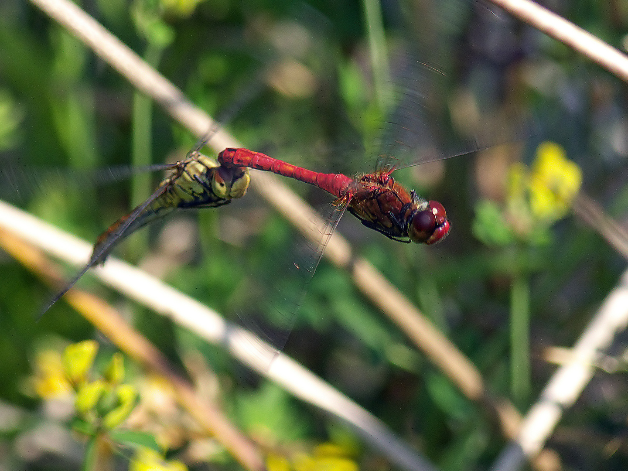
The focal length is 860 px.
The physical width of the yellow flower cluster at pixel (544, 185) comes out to 0.013 meters.
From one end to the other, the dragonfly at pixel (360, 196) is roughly 0.035 meters.
